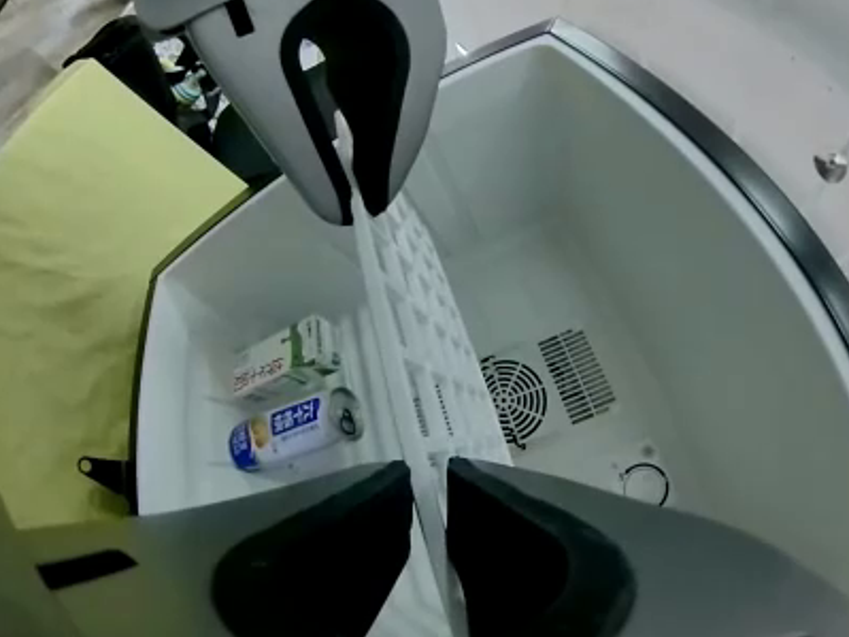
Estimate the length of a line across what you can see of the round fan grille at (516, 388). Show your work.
True span ≈ 7.8 cm
Edge pixels: (506, 357), (532, 434)
Span in pixels = √((532 - 506)² + (434 - 357)²) = 81 px
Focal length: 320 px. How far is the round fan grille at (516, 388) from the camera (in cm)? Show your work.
Depth = focal length · true span / span in pixels = 320 · 7.8 / 81 = 30.8 cm
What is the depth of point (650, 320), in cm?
23.4
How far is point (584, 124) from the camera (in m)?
0.20
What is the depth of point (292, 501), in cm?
6.5
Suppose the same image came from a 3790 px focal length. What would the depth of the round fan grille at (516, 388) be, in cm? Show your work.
Depth = focal length · true span / span in pixels = 3790 · 7.8 / 81 = 365.0 cm
